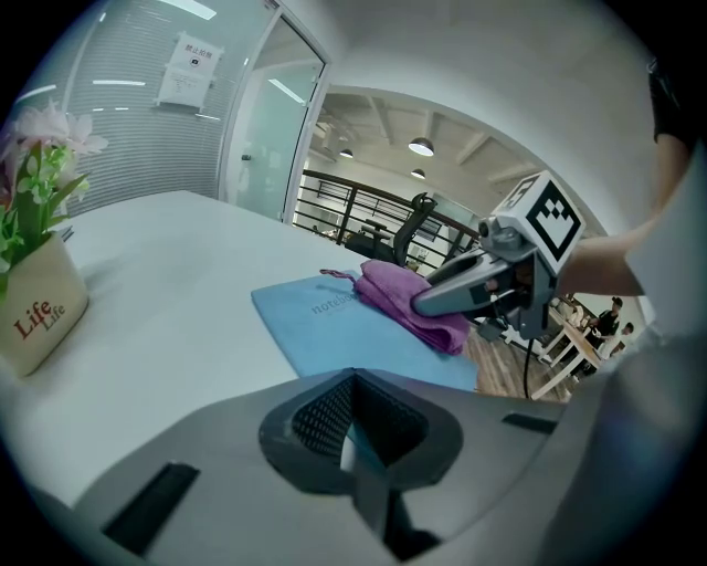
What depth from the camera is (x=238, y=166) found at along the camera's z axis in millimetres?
1948

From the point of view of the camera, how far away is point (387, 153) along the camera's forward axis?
3914 millimetres

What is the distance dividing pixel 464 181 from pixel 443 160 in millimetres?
822

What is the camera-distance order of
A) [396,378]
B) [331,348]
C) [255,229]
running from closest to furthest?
[396,378] → [331,348] → [255,229]

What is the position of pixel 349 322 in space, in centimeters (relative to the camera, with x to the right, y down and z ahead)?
(-0.3, 3.8, 16.2)

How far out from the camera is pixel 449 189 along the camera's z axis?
394.9 cm

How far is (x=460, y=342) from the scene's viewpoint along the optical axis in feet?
0.515

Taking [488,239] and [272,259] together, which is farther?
[272,259]

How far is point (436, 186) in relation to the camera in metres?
4.009

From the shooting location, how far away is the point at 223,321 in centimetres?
12.4

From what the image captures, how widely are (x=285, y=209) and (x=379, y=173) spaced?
3.480 metres

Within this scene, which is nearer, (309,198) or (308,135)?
(308,135)

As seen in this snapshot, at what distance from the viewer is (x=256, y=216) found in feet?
1.271

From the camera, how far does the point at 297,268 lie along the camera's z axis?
23.5 cm

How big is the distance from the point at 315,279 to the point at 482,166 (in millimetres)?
5519

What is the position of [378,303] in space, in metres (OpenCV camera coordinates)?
(0.028, 0.022, 0.182)

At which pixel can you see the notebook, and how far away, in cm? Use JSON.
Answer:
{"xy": [322, 322], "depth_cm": 15.1}

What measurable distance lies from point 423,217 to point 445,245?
1.185 metres
